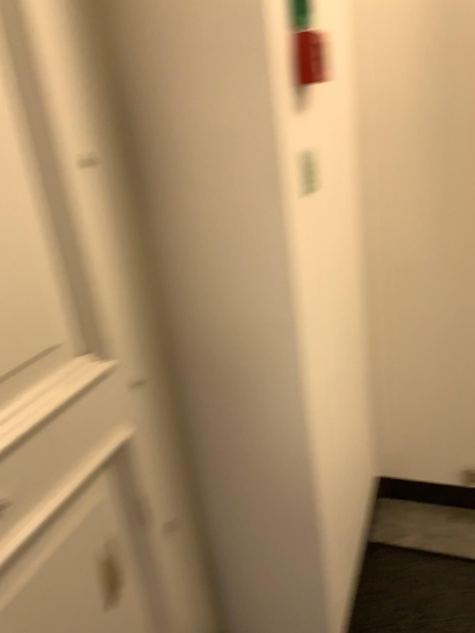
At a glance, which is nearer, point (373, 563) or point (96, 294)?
point (96, 294)

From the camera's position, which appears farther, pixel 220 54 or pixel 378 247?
pixel 378 247

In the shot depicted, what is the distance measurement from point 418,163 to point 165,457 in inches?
43.6

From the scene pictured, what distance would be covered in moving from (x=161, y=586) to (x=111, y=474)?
0.32 metres

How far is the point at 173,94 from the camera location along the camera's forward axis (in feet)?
3.08

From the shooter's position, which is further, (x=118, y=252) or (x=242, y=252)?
(x=242, y=252)

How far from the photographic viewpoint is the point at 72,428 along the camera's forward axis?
82 cm

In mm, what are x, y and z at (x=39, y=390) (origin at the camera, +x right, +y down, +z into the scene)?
(-299, 123, 795)

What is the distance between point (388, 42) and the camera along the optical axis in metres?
1.46

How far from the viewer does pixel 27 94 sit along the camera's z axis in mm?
748

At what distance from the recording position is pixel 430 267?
5.36ft

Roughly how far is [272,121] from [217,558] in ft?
3.57

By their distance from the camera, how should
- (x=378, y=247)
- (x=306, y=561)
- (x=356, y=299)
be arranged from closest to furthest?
(x=306, y=561), (x=356, y=299), (x=378, y=247)

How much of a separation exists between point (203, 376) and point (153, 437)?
0.58 ft

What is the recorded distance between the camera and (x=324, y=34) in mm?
1049

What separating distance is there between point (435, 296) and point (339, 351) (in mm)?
551

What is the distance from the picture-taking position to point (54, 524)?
80cm

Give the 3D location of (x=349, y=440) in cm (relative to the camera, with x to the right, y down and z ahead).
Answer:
(30, 35, 141)

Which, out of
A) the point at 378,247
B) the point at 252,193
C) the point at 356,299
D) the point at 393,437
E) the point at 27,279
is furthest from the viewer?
the point at 393,437

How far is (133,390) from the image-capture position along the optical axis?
98 cm

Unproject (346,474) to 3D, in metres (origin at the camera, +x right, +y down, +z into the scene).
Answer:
(0.29, 0.44, 1.39)

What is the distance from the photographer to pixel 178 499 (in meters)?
1.12

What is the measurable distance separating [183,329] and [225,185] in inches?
12.6
